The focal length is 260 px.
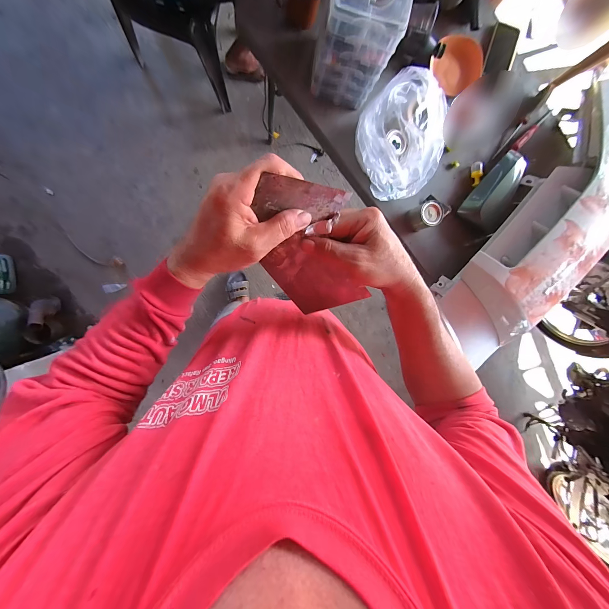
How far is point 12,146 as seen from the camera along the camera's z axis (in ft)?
3.93

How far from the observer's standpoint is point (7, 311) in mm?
1172

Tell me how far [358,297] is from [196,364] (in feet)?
0.69

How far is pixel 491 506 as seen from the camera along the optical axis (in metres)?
0.20

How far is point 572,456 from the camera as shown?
57.84 inches

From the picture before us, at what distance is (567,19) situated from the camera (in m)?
1.30

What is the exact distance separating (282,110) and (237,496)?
1.53 m

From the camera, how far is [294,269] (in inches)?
13.11

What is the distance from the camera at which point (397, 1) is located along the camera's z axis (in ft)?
1.59

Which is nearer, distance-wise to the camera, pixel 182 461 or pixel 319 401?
pixel 182 461

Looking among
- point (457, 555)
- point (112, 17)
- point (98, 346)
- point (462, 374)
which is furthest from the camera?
point (112, 17)

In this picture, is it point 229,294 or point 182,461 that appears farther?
point 229,294

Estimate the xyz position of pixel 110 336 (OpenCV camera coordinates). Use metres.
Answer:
(-0.204, 0.034, 0.278)

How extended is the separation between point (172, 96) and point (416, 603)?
1766mm

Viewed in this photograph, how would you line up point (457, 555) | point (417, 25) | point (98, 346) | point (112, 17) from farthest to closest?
point (112, 17)
point (417, 25)
point (98, 346)
point (457, 555)

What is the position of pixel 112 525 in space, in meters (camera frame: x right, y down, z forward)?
(-0.115, 0.132, 0.158)

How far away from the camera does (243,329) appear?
0.35 m

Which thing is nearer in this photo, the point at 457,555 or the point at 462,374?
the point at 457,555

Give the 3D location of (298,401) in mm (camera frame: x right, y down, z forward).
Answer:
(-6, 90, 245)

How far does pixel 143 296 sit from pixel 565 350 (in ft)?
7.10

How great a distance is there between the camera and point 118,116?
3.966ft

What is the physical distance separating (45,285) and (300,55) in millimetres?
1539

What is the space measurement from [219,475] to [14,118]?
1.87 meters
